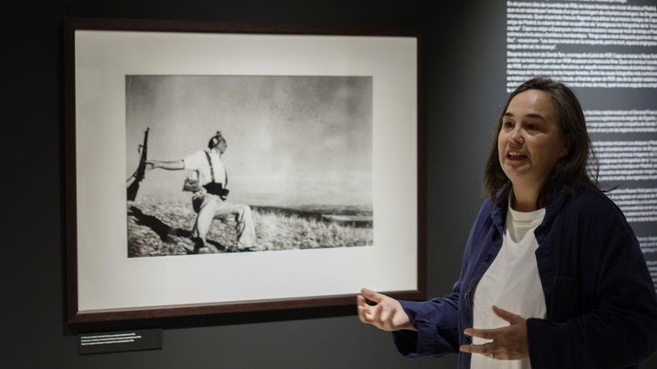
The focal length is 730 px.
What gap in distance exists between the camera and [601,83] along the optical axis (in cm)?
331

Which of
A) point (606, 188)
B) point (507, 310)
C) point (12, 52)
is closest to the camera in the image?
point (507, 310)

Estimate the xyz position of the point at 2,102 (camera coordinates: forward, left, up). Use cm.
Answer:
(268, 120, 30)

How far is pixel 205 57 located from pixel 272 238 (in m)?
0.76

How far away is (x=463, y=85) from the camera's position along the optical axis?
3123 millimetres

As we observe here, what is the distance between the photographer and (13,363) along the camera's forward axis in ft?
9.05

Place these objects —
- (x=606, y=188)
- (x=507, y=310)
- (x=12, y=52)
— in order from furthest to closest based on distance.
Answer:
(x=606, y=188) → (x=12, y=52) → (x=507, y=310)

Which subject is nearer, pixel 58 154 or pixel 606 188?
pixel 58 154

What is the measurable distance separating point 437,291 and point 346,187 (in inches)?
24.8

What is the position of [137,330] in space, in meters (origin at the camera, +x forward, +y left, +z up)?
(2.84, 0.74, -0.57)

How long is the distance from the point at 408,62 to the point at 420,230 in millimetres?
701

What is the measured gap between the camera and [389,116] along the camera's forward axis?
118 inches

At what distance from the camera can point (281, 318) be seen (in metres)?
2.99

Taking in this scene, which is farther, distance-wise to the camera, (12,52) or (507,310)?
(12,52)

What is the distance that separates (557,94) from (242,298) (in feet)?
5.05

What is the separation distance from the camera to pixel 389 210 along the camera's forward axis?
3027 millimetres

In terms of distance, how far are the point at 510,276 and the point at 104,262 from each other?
1.57 metres

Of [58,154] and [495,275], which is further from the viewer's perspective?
[58,154]

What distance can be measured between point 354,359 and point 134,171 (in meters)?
1.20

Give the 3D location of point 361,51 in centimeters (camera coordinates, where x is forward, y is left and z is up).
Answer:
(296, -13, 54)

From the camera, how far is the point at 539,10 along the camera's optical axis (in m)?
3.21

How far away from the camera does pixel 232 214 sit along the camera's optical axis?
2.87 metres

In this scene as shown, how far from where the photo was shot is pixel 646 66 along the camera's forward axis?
337cm
